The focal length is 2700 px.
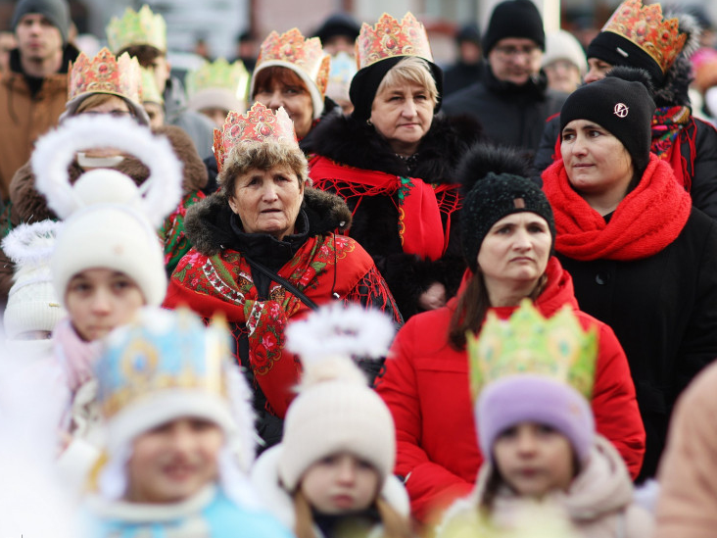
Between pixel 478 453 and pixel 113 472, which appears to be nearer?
pixel 113 472

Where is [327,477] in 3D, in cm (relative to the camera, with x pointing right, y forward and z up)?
(-8, 708, -55)

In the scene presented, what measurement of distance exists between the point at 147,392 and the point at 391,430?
44.0 inches

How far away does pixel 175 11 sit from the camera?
36831 mm

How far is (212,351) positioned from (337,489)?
747mm

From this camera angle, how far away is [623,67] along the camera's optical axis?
11.6 m

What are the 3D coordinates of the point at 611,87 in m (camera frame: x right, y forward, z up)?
(0.93, 9.96, 0.67)

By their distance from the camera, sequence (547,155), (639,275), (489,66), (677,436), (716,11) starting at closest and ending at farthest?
(677,436) < (639,275) < (547,155) < (489,66) < (716,11)

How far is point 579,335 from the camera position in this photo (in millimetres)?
6910

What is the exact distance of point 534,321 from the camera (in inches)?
270

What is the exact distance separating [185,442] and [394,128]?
5129 millimetres

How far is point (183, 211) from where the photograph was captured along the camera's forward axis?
37.8 feet

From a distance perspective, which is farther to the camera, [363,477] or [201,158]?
[201,158]

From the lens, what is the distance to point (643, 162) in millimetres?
9959

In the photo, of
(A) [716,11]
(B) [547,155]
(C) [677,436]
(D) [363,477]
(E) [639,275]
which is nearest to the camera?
(C) [677,436]

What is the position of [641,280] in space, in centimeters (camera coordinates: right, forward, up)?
(100, 960, -4)

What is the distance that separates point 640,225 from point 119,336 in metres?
3.45

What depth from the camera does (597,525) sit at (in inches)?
263

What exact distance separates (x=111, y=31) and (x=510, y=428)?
9748mm

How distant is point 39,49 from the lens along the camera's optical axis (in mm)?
14885

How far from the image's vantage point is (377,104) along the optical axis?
11365 millimetres

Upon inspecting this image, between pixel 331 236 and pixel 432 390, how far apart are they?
1.65 meters
